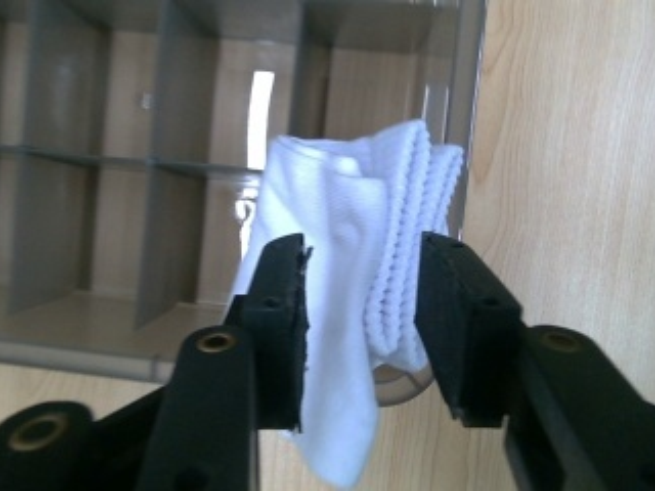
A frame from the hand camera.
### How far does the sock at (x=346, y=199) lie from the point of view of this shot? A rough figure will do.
About 14 cm.

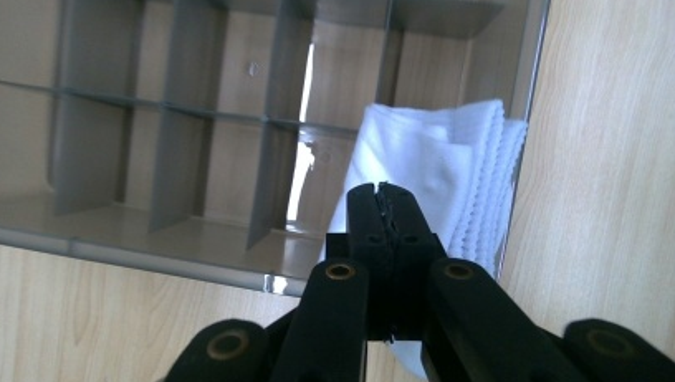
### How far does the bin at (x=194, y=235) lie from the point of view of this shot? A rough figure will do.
About 21 cm.

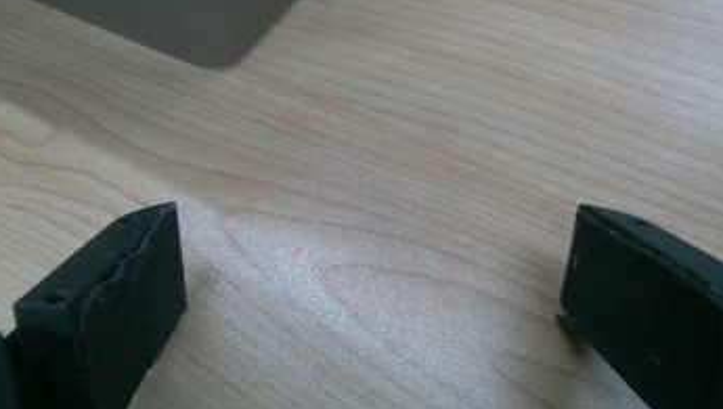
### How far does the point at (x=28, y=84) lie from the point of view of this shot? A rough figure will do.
About 12 cm.

